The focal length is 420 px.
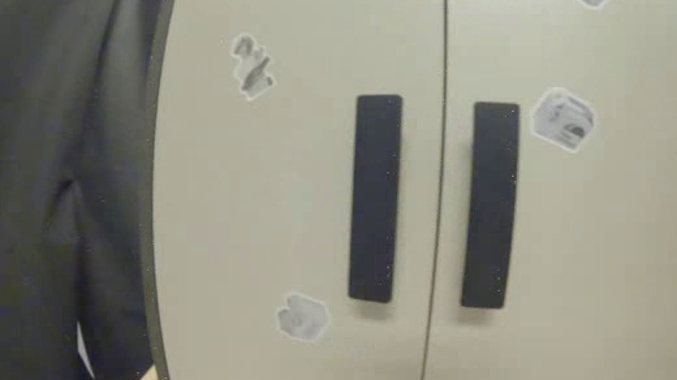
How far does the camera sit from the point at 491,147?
23.1cm

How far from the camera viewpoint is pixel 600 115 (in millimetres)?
225

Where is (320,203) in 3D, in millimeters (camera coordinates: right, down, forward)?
(-13, 11, 298)

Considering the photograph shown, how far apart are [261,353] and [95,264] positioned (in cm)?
80.6

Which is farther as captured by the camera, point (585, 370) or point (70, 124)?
point (70, 124)

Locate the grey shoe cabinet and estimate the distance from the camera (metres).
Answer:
[303,178], 0.302 metres

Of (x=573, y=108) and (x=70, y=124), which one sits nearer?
(x=573, y=108)

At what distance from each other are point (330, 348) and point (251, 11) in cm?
31.9

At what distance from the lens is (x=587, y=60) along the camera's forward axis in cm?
22.6

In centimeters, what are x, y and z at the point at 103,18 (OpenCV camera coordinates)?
(-69.3, -57.0, 98.2)

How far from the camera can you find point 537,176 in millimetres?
241

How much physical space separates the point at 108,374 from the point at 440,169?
3.578ft

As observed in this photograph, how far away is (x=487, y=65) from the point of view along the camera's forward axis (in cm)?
25.1

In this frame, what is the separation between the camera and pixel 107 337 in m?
0.896

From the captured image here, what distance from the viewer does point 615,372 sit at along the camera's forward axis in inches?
8.78

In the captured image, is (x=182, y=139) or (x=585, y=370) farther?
(x=182, y=139)

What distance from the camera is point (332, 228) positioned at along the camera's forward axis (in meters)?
0.295

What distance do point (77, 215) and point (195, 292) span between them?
2.583ft
